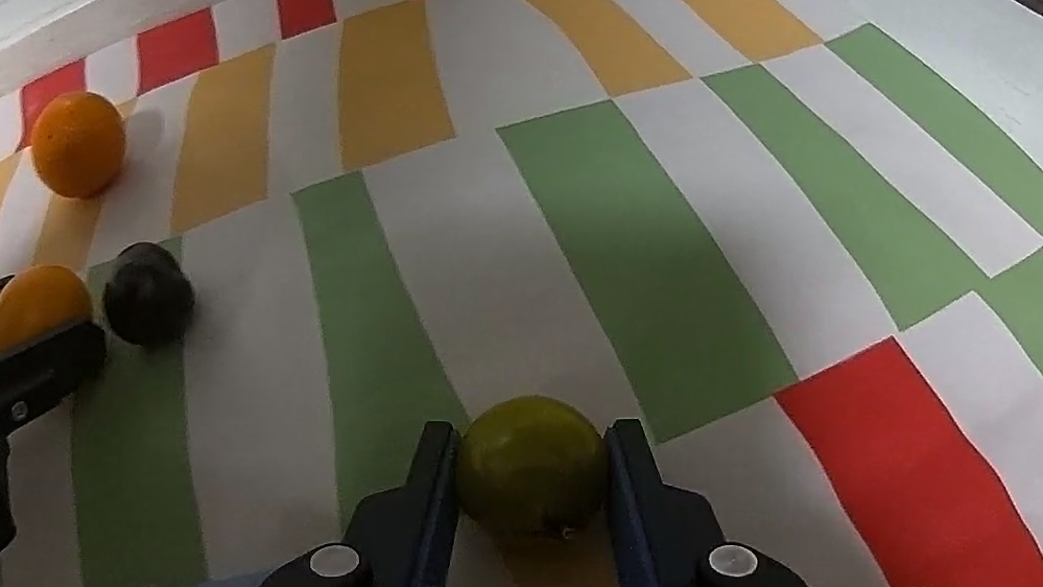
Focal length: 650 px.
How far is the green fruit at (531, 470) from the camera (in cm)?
11.3
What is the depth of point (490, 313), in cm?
15.7
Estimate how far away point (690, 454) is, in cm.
12.9
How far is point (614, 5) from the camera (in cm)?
25.1
